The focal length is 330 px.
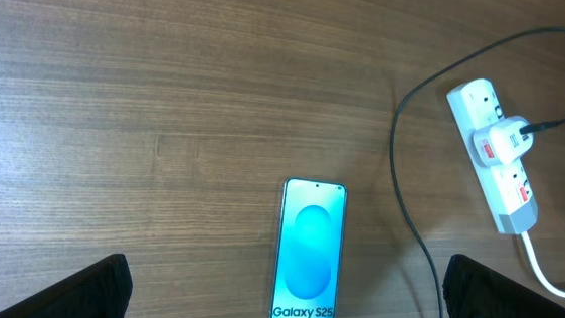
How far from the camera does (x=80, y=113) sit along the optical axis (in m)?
0.292

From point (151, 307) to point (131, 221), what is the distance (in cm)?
7.9

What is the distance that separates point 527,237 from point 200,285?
0.424 meters

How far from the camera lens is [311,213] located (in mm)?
341

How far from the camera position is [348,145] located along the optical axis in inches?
14.63

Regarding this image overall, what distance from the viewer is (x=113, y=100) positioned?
0.989 feet

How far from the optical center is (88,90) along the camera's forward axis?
296 mm

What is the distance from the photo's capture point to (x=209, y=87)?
0.329 m

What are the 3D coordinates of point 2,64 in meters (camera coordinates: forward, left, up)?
(0.278, 0.236, 0.079)

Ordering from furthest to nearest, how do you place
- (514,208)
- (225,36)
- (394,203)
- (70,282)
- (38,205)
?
(514,208)
(394,203)
(225,36)
(38,205)
(70,282)

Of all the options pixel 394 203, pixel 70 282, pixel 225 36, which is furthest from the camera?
pixel 394 203

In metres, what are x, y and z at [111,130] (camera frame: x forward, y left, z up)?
(0.298, 0.155, 0.026)

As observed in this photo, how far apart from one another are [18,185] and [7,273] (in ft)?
0.229

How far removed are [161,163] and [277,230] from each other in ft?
0.434

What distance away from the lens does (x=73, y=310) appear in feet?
0.238

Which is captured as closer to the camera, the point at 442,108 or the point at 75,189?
the point at 75,189

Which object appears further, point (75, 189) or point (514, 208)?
point (514, 208)

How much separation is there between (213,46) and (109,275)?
11.39 inches

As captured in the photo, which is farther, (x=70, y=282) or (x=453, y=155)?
(x=453, y=155)

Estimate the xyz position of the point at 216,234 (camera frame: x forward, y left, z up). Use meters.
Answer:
(0.318, 0.063, -0.073)

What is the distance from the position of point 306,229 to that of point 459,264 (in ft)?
0.838

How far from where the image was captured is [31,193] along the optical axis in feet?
0.904

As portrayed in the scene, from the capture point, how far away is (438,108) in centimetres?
41.9
